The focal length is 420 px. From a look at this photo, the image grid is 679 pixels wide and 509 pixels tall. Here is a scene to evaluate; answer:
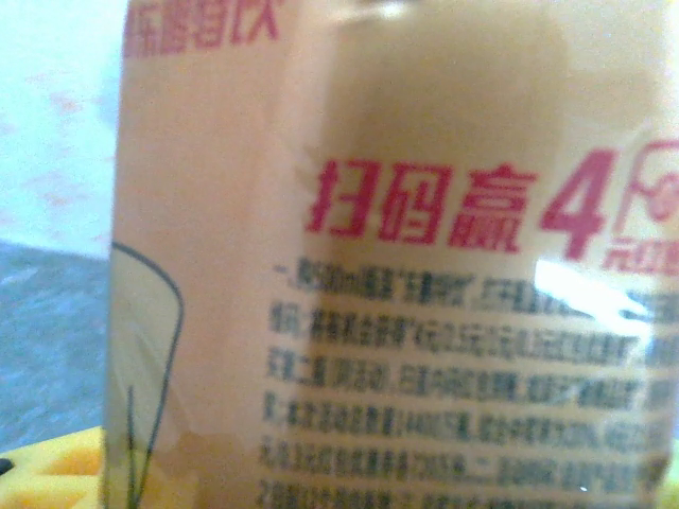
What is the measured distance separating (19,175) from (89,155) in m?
0.080

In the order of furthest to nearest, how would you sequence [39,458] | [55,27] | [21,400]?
[21,400] > [55,27] > [39,458]

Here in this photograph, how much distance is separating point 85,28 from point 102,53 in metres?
0.022

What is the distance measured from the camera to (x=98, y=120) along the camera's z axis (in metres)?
0.410

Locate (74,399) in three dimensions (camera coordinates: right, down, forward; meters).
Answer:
(-0.265, 0.147, 0.422)

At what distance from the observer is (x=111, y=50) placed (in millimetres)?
367

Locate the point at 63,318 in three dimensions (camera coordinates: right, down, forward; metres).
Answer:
(-0.307, 0.072, 0.469)

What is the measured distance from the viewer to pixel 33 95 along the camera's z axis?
1.261 ft

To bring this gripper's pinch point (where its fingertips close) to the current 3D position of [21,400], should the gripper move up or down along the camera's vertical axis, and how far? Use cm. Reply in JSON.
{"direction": "down", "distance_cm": 10.5}

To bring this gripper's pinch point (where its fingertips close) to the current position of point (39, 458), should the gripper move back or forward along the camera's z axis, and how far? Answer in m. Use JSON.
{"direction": "back", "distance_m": 0.026}

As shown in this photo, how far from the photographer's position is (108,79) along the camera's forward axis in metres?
0.383

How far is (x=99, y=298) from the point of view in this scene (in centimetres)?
50.6

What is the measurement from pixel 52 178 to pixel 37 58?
13.2 cm

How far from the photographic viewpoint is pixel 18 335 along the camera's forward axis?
43.6 cm

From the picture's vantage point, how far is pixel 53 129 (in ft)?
1.344

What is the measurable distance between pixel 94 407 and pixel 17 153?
0.272 meters

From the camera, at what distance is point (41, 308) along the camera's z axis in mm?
466

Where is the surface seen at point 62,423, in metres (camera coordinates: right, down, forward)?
(-0.266, 0.164, 0.403)

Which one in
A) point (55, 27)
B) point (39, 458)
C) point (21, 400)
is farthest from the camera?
point (21, 400)

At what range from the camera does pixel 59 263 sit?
511mm

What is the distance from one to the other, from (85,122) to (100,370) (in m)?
0.261

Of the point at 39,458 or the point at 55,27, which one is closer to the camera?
the point at 39,458

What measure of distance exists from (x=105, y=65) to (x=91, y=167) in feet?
0.388

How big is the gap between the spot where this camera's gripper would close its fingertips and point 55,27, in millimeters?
414
